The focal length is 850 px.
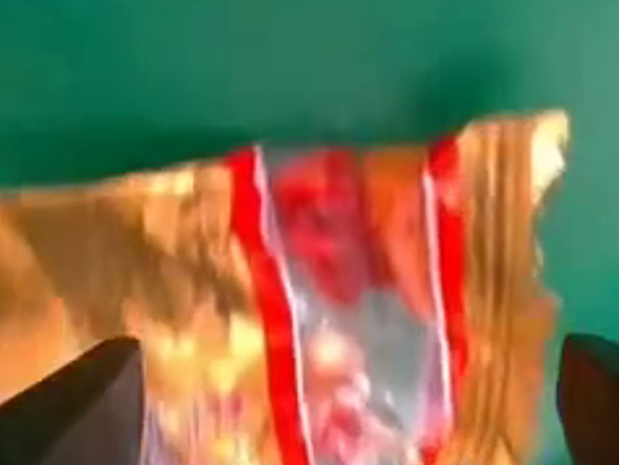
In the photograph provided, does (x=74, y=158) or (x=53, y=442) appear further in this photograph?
(x=74, y=158)

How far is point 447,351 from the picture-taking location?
10.8 centimetres

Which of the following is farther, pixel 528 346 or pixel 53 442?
pixel 528 346

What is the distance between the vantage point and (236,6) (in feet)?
0.295

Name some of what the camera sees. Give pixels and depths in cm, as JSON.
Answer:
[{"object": "gold-brown candy packet", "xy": [272, 353], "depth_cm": 11.0}]

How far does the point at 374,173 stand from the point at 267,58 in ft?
0.060

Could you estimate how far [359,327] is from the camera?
4.25 inches

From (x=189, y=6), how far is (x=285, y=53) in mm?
12

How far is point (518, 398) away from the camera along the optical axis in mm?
111

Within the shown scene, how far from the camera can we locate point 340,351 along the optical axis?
0.110m

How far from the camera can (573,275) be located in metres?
0.123

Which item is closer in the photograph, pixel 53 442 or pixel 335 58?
pixel 53 442

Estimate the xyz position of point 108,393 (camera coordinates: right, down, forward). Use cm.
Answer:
(-2.1, 1.7, 8.8)

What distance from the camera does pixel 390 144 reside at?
10.4cm

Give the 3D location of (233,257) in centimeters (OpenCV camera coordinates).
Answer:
(-0.9, 0.3, 10.3)

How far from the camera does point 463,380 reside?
0.111 m

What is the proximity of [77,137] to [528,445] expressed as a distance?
0.232 feet

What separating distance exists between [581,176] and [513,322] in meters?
0.022
